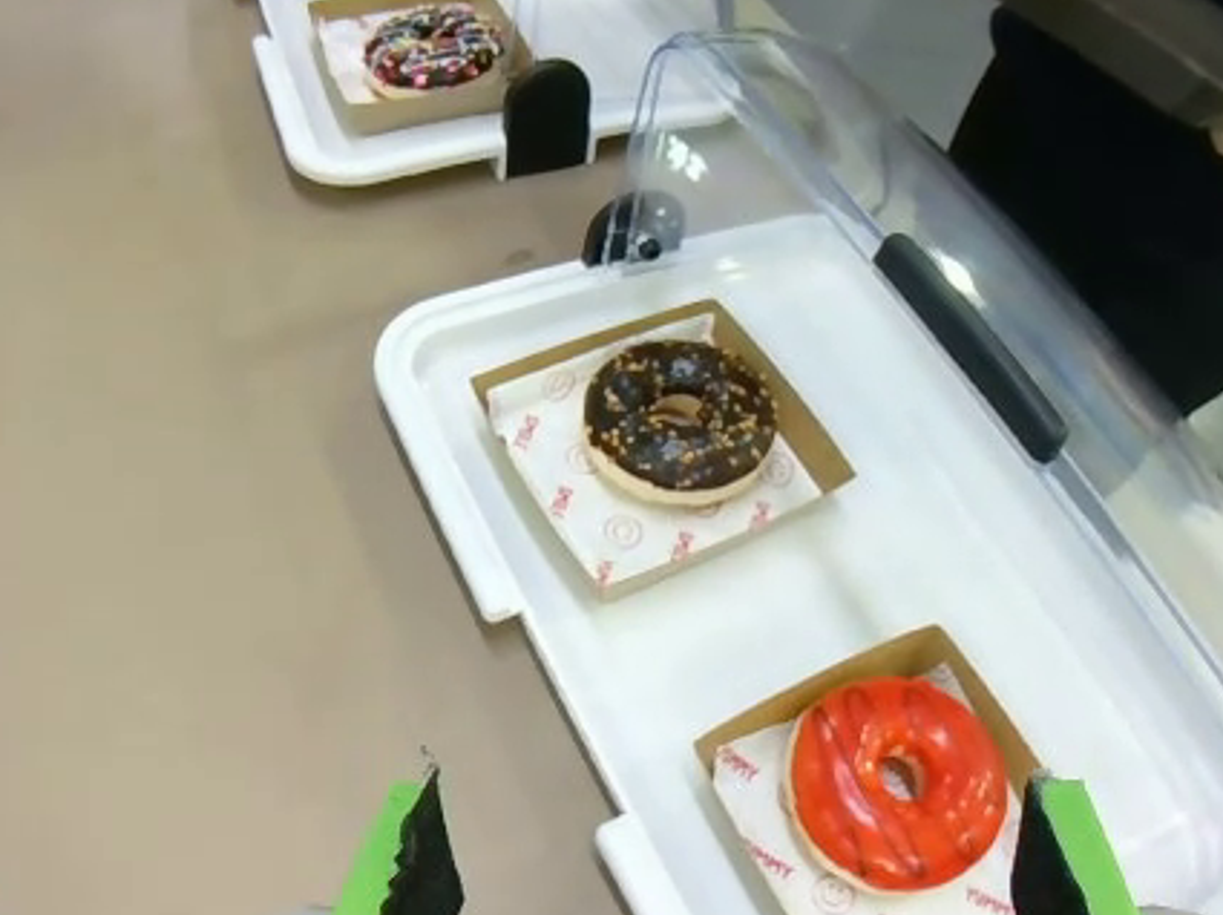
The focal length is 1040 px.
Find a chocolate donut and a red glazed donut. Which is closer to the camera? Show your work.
Chocolate donut: at (674, 412), depth ≈ 49.4 cm
Red glazed donut: at (873, 729), depth ≈ 41.1 cm
Depths: 41.1 < 49.4
Answer: red glazed donut
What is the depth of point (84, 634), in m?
0.408
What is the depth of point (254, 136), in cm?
59.8
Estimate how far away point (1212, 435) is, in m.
1.999
